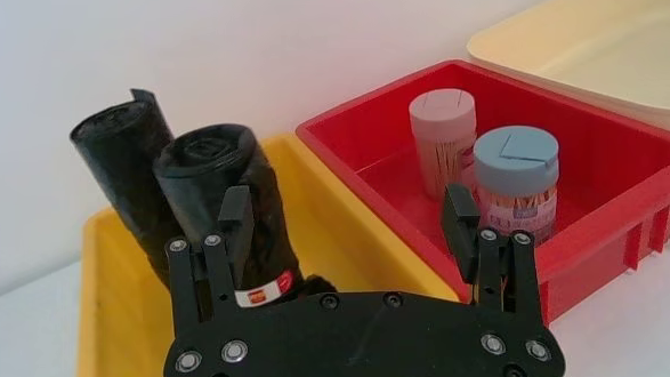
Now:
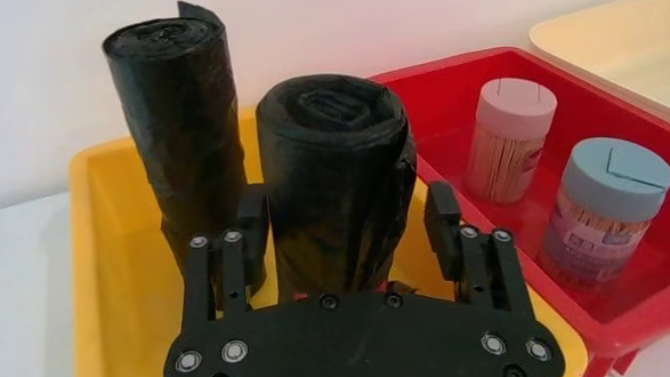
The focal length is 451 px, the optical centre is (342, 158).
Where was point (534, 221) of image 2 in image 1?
hidden
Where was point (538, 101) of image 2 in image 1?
[457, 105]
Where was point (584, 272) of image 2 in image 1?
hidden
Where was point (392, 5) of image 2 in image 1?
[334, 47]
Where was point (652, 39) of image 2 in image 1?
[602, 20]
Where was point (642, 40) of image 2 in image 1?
[592, 23]
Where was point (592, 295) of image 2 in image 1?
hidden
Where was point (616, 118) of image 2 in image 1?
[539, 105]
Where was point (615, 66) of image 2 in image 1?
[570, 53]
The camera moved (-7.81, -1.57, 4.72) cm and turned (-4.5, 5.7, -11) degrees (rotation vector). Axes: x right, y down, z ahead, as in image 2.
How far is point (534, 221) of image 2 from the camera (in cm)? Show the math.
Match in image 1: hidden, so can't triangulate
Depth ≈ 35.7 cm
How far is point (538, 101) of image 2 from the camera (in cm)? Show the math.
Match in image 1: (457, 105)
Lens distortion: small
With the camera's turn undone = (457, 105) rotated by (4.5, -5.7, 11) degrees = (423, 89)
Parallax in x = 423 - 538 = -115 px
Pixels from centre = 423 - 342 = 81 px
Depth = (focal length · move right - pixels from centre · move ahead) / parallax = (451 · (-7.81) - 81 · 4.72) / (-115) = (-3522.31 - 382.32) / (-115) = -3904.63 / (-115) = 34.0 cm
